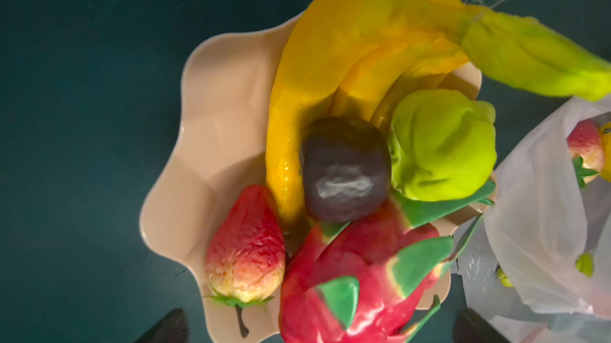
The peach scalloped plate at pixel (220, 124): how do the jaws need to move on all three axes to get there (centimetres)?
6.7 centimeters left, 3.3 centimeters up, 11.5 centimeters forward
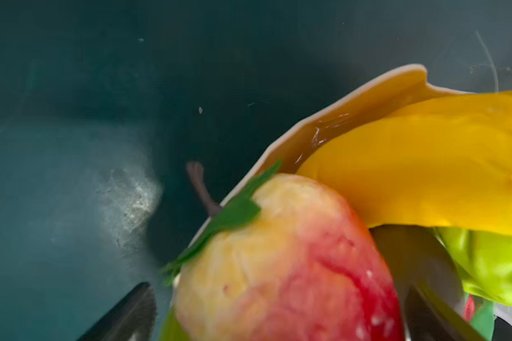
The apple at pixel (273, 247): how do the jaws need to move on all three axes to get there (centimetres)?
0.2 centimeters left, 3.5 centimeters up, 1.0 centimeters back
